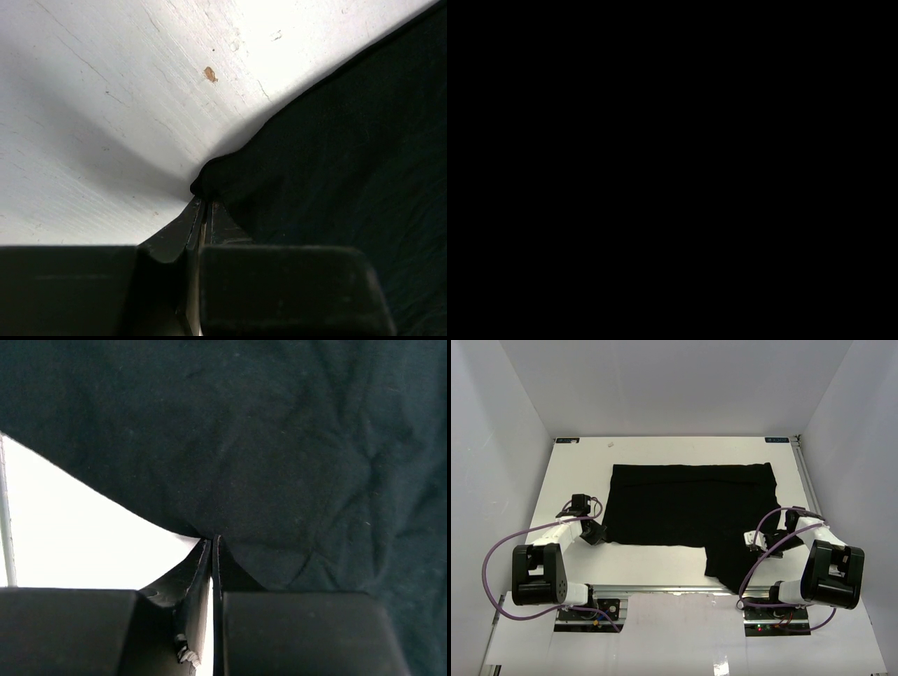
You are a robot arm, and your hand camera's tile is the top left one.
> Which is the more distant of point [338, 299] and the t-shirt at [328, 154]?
The t-shirt at [328, 154]
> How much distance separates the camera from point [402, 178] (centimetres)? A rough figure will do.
Around 18 cm
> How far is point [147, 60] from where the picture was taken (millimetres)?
Around 100 mm
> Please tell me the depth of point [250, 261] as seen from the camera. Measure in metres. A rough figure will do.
Around 0.03 m
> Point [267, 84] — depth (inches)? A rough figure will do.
Around 5 in
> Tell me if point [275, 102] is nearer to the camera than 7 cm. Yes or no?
No
